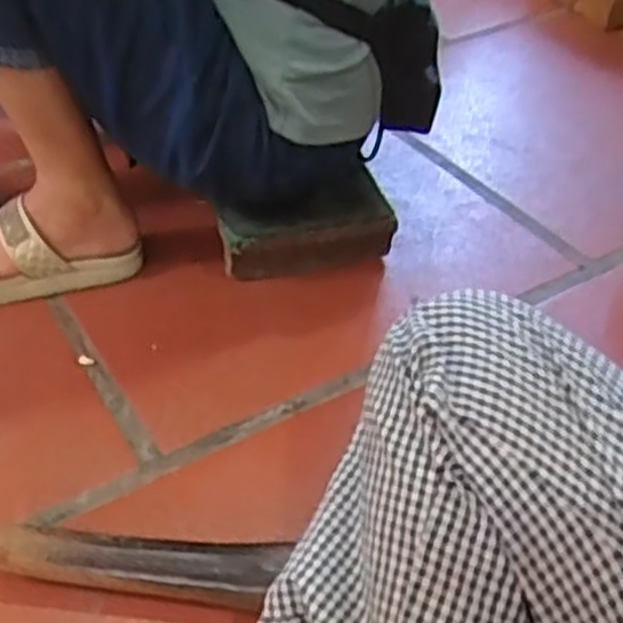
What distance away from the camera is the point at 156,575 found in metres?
0.564

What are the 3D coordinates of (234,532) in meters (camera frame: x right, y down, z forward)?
(-0.063, 0.177, 0.656)

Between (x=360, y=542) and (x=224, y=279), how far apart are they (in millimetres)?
367

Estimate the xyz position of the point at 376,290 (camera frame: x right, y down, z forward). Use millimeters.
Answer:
(65, -21, 845)

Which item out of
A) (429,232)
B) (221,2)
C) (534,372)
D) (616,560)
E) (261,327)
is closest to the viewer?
(616,560)

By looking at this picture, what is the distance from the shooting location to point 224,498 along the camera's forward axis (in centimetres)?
66.7

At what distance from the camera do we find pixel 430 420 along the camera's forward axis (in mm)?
500

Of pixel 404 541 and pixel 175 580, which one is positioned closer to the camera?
pixel 404 541

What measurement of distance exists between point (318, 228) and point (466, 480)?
383mm

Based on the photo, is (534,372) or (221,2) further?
(221,2)

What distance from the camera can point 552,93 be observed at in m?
1.242

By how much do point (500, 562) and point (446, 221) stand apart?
1.773 feet

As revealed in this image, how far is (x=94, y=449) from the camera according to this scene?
674 millimetres

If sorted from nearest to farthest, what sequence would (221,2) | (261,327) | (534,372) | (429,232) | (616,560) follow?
(616,560) → (534,372) → (221,2) → (261,327) → (429,232)

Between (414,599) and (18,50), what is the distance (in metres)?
0.498

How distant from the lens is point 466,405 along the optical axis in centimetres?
50.4

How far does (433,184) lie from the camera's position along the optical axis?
1.023 meters

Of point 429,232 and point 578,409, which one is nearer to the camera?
point 578,409

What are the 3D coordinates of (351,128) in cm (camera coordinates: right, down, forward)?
(3.5, -16.6, 74.7)

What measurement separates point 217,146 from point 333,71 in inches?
4.66

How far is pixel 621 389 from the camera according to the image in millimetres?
530

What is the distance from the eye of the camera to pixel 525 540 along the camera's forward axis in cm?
48.2

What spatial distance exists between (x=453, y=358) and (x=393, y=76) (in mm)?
345
